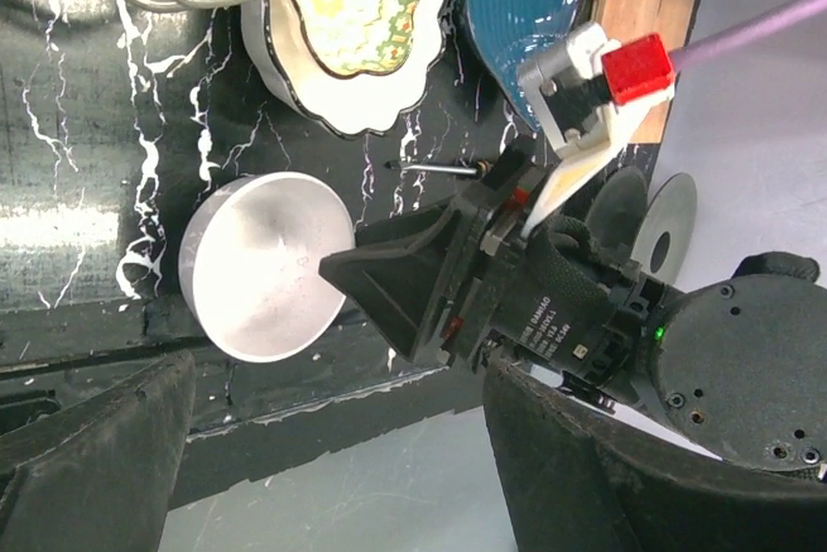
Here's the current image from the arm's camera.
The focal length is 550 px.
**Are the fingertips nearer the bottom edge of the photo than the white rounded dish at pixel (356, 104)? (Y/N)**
Y

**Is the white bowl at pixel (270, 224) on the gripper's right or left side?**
left

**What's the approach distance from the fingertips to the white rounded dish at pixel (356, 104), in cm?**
20.8

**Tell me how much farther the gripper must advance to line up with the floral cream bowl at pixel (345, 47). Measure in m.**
0.242

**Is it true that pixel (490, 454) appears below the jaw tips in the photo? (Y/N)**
Y

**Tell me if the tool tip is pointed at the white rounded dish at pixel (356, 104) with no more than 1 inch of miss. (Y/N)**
N

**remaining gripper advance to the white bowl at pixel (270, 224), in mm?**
154

